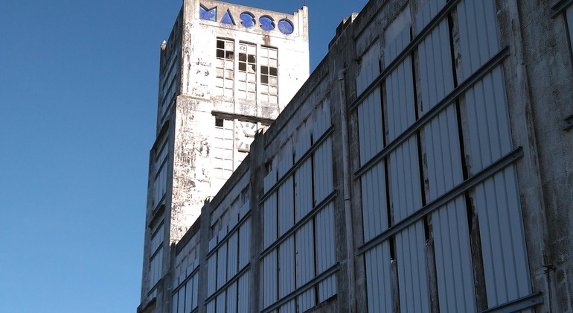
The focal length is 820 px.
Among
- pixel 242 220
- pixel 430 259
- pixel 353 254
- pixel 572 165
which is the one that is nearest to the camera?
pixel 572 165

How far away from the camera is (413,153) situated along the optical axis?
2131 centimetres

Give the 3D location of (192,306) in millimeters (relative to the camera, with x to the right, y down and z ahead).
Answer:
(-4772, 7601, 41531)

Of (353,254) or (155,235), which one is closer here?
(353,254)

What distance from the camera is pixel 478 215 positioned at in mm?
17984

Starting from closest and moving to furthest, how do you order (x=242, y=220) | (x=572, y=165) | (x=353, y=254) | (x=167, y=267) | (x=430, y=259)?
(x=572, y=165) < (x=430, y=259) < (x=353, y=254) < (x=242, y=220) < (x=167, y=267)

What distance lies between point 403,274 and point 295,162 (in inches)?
377

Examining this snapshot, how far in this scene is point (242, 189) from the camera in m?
36.3

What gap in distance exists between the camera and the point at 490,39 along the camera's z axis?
18281mm

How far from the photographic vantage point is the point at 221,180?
49344 millimetres

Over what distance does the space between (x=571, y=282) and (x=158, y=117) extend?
45300mm

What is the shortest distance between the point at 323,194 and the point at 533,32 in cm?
1119

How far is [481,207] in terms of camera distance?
17.9 meters

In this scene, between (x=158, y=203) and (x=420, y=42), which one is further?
(x=158, y=203)

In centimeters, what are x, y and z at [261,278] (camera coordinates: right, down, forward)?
(-97, 476, 3203)

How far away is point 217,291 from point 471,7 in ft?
72.2

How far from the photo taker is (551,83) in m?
16.2

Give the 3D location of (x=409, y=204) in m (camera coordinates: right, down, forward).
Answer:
(3.18, 1.24, 21.16)

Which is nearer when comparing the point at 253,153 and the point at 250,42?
the point at 253,153

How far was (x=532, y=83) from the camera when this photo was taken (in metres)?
16.8

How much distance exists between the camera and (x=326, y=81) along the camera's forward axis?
28.0 metres

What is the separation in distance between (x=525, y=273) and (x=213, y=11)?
39953mm

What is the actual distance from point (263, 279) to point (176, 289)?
1501 cm
